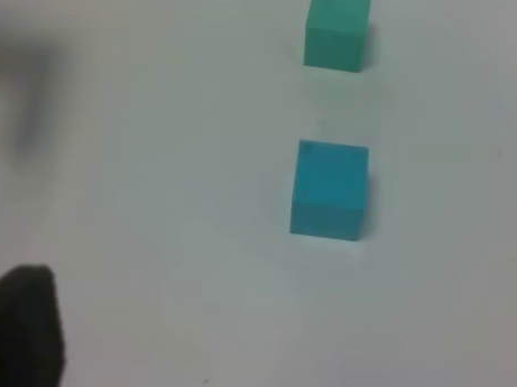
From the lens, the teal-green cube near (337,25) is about 46.5 cm away.
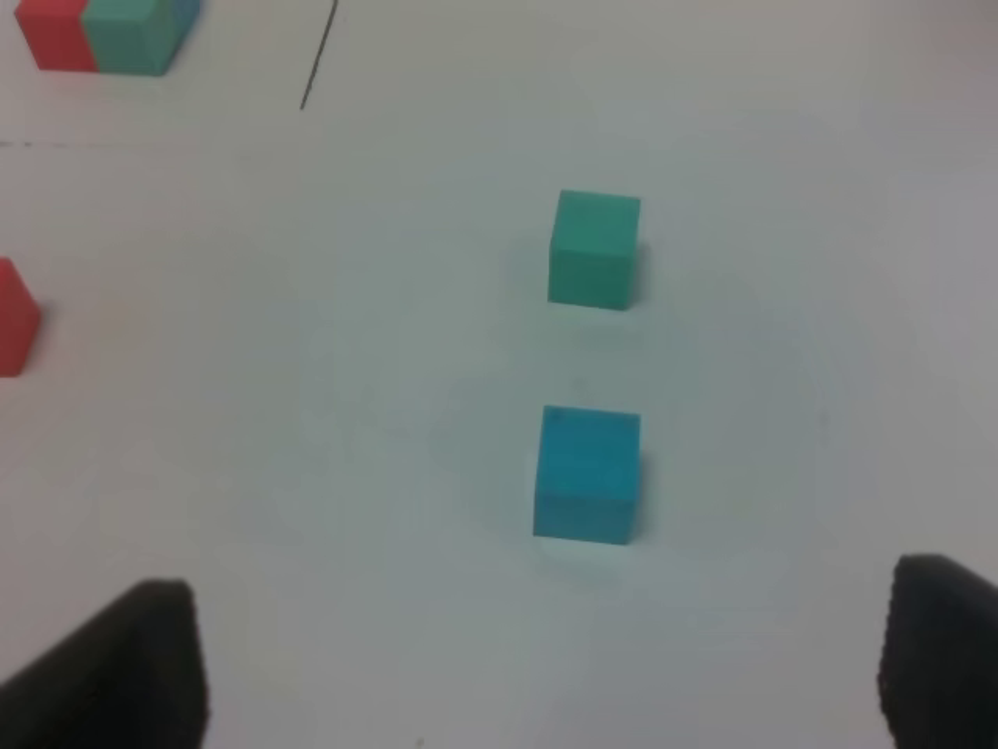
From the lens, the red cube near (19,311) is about 45.7 cm away.
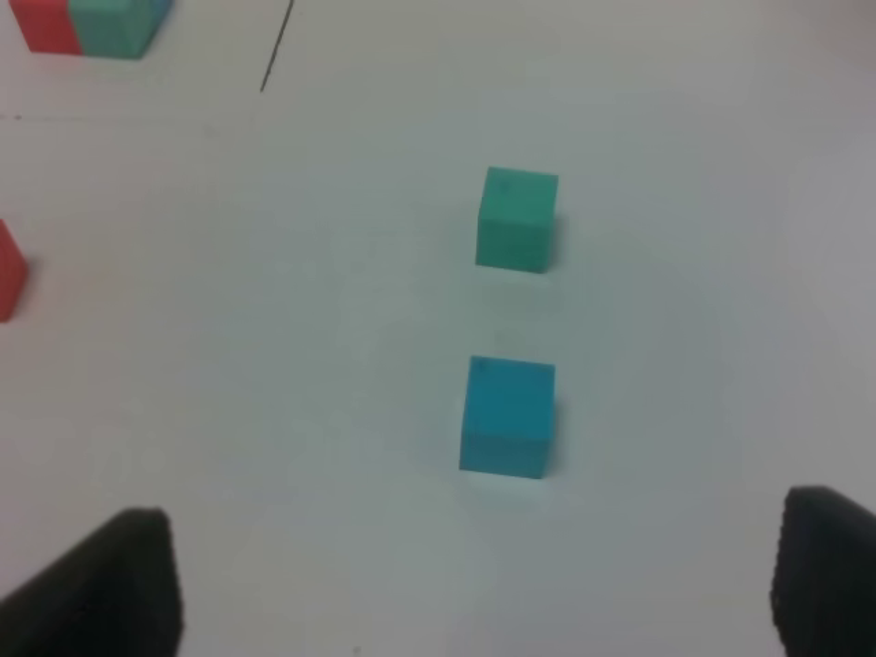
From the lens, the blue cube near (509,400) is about 38.9 cm away.
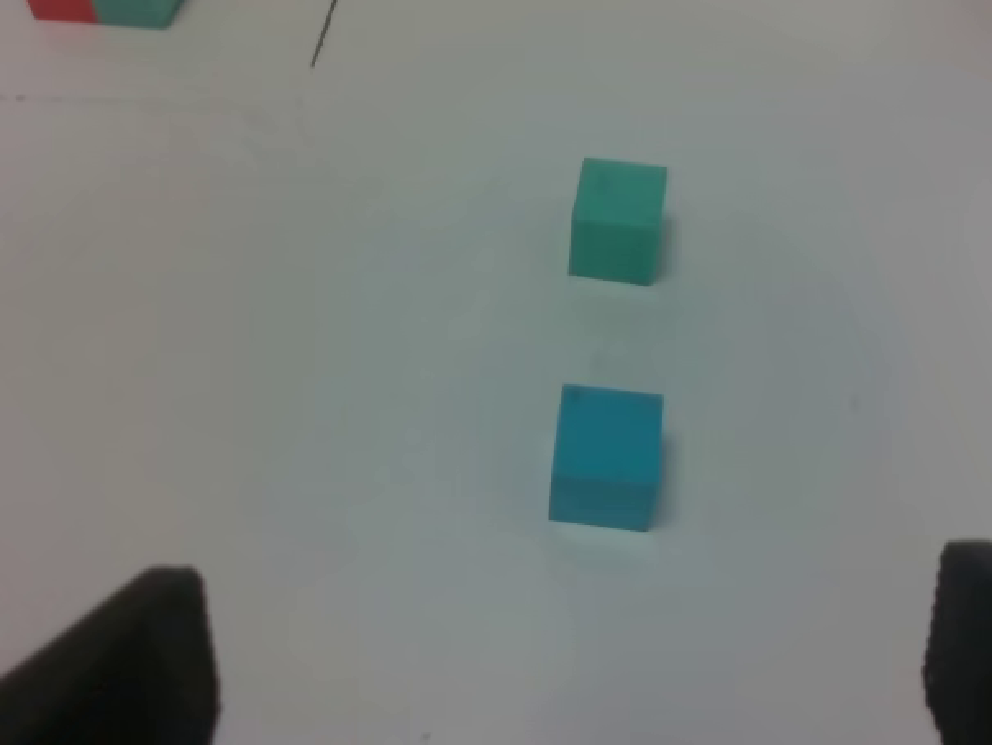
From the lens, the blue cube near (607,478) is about 38.0 cm away.
